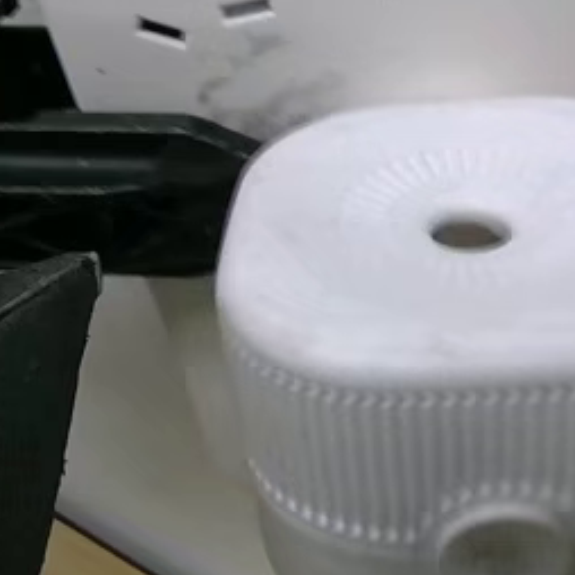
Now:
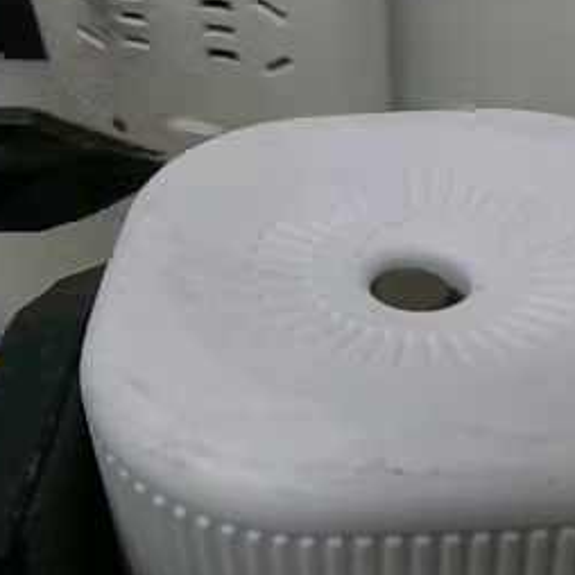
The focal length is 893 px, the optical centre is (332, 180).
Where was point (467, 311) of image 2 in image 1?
moved
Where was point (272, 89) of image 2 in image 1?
hidden
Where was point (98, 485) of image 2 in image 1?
on the gripper
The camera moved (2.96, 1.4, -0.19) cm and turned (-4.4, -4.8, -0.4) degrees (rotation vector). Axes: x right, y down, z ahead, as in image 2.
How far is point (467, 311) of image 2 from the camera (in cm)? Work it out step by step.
Match in image 1: it moved, so can't triangulate
Estimated depth ≈ 7.1 cm
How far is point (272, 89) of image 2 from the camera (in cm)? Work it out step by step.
Match in image 1: hidden, so can't triangulate
Estimated depth ≈ 22.1 cm
